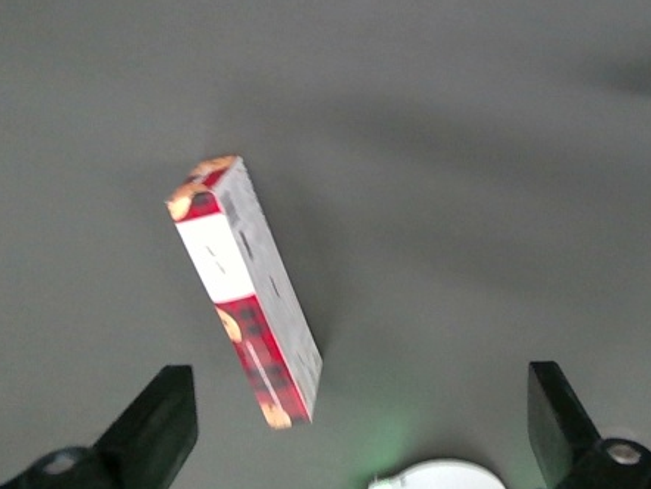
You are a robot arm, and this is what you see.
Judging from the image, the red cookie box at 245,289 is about 10.0 inches long.
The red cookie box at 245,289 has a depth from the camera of 18.6 inches.
